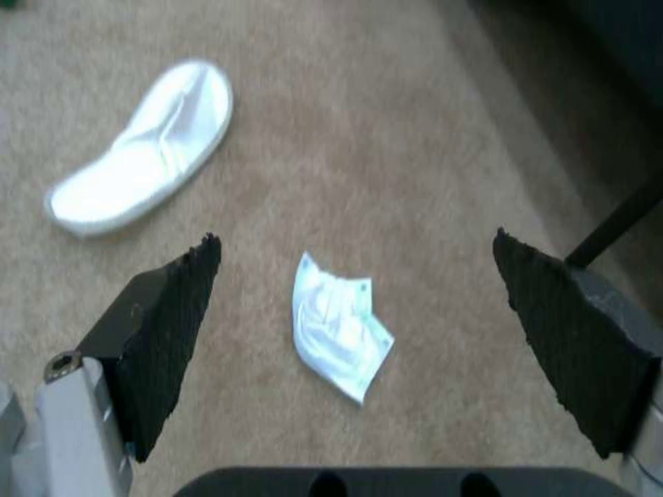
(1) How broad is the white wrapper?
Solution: 11.0 centimetres
